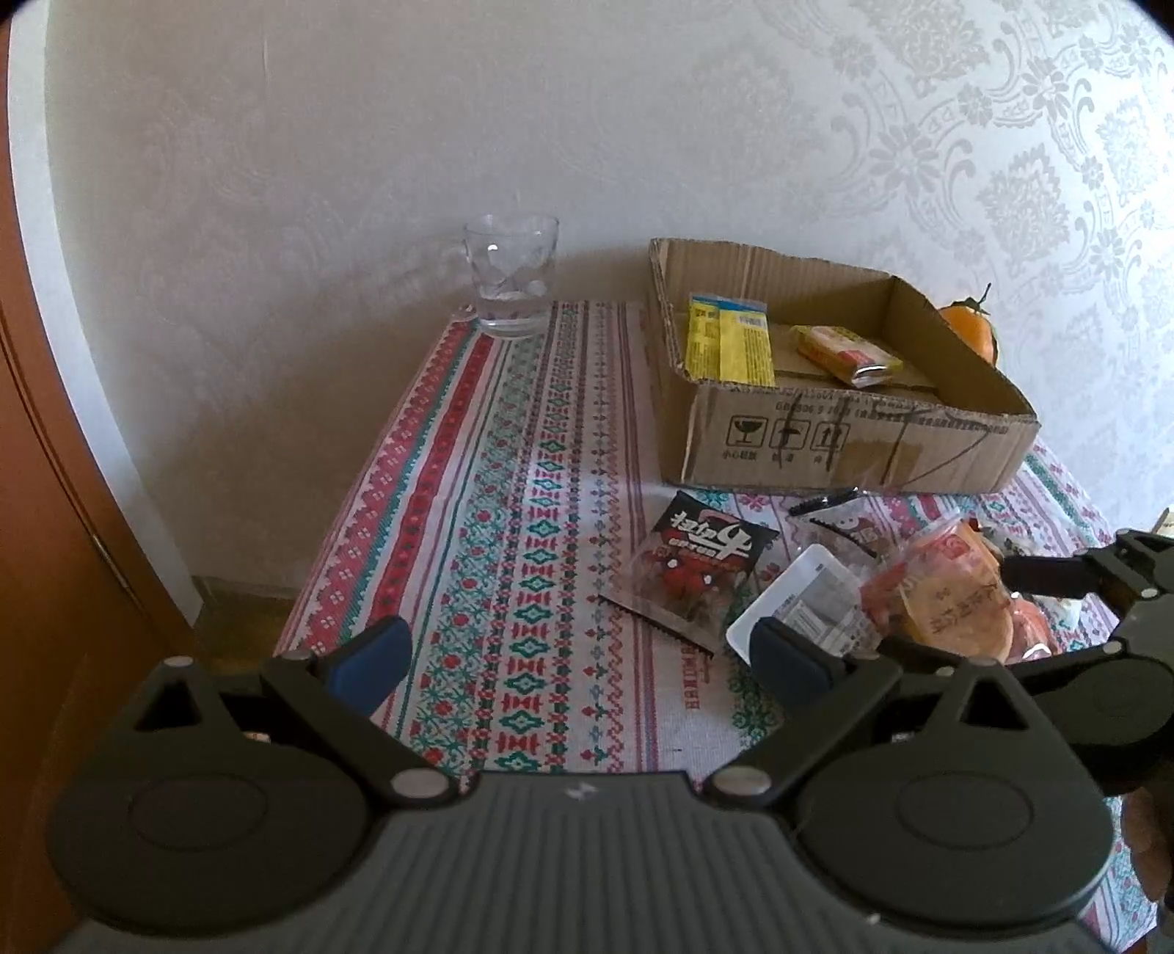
> Seen from the wrist camera, is moving the black-red packet toward the cardboard box located at <952, 428> a move to the right or to the left?
right
> Is the black-red packet too wide to fit between gripper fingers that open to 30 millimeters? (yes/no)
yes
